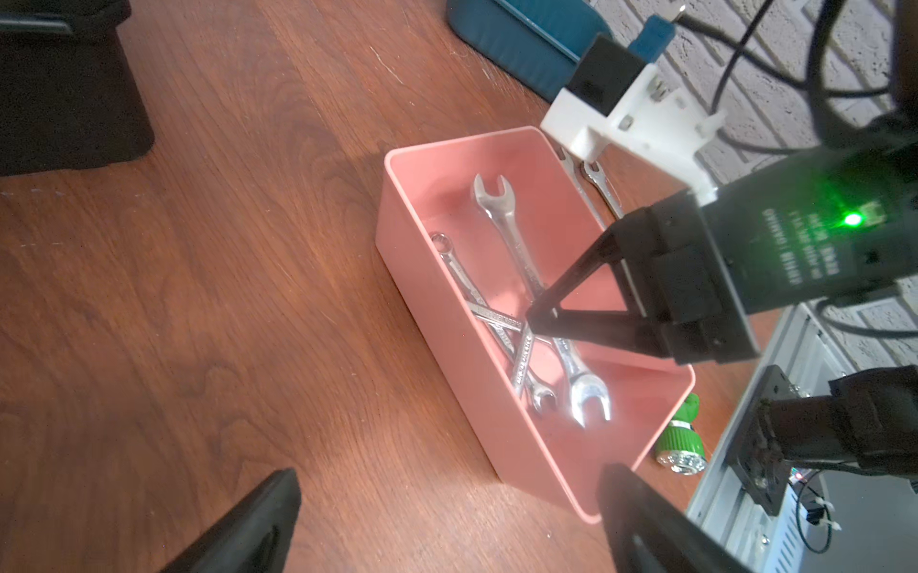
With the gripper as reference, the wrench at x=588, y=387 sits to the right.
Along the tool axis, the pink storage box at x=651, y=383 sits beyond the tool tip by 13.5 centimeters.
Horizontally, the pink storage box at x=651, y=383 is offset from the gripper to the right.
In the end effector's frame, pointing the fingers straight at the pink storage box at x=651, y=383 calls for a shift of 15.8 centimeters to the right and 9.0 centimeters down.
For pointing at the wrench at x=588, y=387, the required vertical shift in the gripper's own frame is down.
